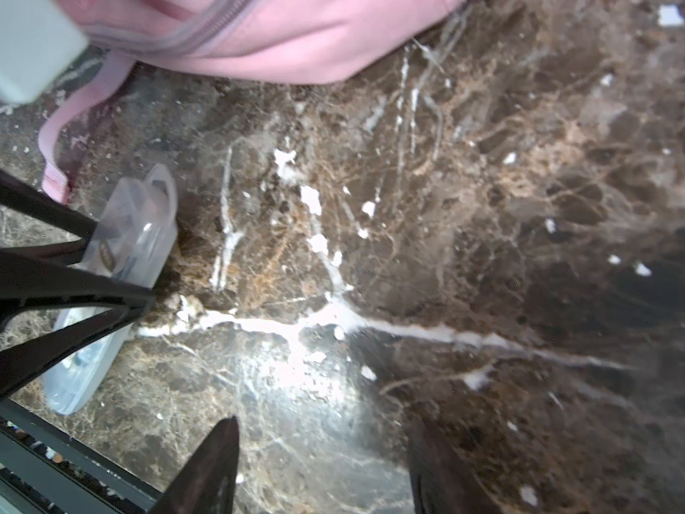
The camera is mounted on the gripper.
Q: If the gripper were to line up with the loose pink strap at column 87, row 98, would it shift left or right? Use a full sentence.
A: With respect to the fingers, the loose pink strap at column 87, row 98 is located on the left.
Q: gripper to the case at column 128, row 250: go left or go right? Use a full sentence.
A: Measured against the claw, the case at column 128, row 250 lies left.
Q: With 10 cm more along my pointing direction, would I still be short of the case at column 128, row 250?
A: Nope
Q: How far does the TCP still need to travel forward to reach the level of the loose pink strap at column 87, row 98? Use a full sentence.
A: Ignoring sideways offset, the loose pink strap at column 87, row 98 is ahead of the fingertips along the gripper's axis by 0.161 m.
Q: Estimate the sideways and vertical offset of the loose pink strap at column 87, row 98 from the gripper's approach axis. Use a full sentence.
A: The sideways and vertical offset from the gripper's axis to the loose pink strap at column 87, row 98 is 0.144 m to the left and 0.076 m up.
